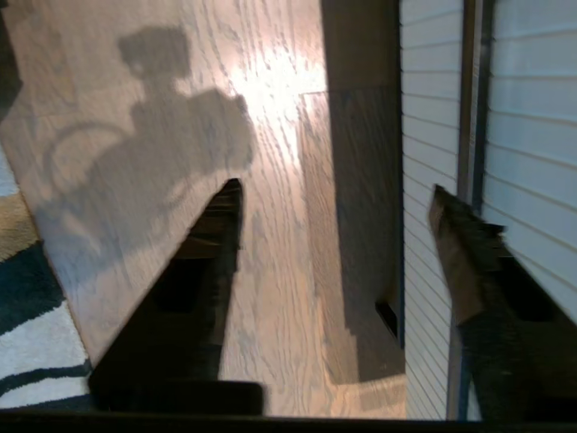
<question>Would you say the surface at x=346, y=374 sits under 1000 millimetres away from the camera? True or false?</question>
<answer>true</answer>
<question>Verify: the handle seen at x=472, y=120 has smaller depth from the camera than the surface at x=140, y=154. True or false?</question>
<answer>true</answer>
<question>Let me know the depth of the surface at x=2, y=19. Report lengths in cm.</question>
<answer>roughly 42.5 centimetres</answer>
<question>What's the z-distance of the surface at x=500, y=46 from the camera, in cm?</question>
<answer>roughly 22.4 centimetres</answer>
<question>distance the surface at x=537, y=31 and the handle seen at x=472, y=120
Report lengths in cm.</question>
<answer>roughly 6.1 centimetres</answer>
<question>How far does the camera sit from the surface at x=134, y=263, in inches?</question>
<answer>roughly 21.0 inches</answer>
